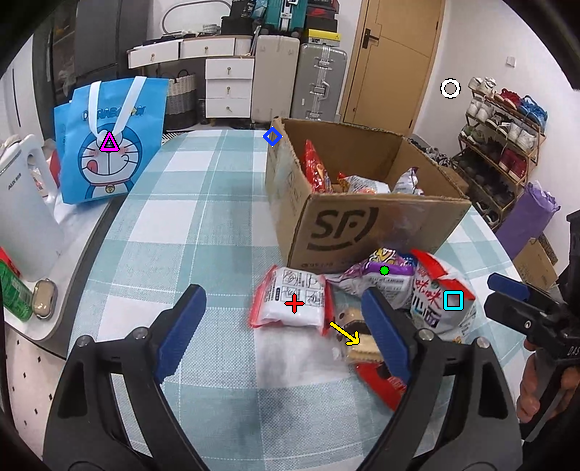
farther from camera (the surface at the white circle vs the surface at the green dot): surface at the white circle
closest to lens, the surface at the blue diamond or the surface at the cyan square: surface at the cyan square
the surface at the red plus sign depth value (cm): 23
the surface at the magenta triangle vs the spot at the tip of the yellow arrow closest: spot at the tip of the yellow arrow
